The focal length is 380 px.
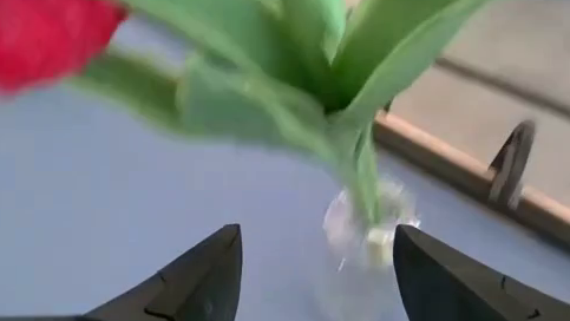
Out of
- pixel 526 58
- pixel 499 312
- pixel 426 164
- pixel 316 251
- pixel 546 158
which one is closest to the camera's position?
pixel 499 312

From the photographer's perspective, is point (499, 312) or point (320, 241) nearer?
point (499, 312)

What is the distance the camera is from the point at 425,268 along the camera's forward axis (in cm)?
8.4

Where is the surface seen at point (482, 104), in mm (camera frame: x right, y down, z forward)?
(829, -235, 1608)

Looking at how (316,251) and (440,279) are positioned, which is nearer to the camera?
(440,279)

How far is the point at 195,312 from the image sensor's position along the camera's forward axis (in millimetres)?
65

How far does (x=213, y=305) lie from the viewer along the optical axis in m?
0.075

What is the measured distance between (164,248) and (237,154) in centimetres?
11.7

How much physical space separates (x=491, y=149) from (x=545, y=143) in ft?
0.723

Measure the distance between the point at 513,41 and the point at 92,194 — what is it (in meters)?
2.084

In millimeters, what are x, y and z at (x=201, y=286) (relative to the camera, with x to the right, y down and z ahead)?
(-15, 23, 68)

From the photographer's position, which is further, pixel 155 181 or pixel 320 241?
pixel 155 181

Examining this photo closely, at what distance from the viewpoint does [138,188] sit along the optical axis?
0.362m

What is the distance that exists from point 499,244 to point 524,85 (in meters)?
1.667

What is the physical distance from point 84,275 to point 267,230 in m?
0.154

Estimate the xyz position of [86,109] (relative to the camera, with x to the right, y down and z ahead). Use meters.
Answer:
(-0.224, -0.058, 0.433)

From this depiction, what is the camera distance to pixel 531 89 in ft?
5.443

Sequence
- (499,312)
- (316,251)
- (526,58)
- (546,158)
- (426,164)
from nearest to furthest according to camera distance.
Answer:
1. (499,312)
2. (316,251)
3. (426,164)
4. (546,158)
5. (526,58)

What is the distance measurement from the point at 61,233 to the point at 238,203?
158 millimetres

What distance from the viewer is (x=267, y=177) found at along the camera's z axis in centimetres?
36.6

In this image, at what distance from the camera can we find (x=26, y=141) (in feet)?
1.318

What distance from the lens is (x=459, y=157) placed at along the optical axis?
1.180ft

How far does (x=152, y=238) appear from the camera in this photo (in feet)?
1.074
